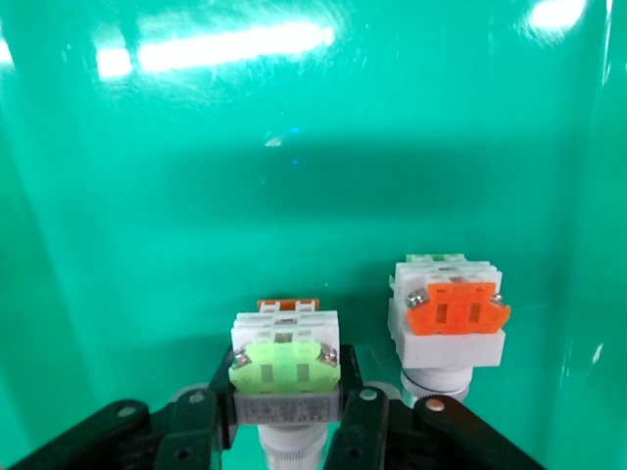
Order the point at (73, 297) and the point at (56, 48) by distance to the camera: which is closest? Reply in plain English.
In this photo, of the point at (73, 297) and the point at (56, 48), the one closer to the camera is the point at (56, 48).
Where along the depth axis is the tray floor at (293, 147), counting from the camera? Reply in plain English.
As far as I can tell, the tray floor at (293, 147) is 5.6 inches from the camera.
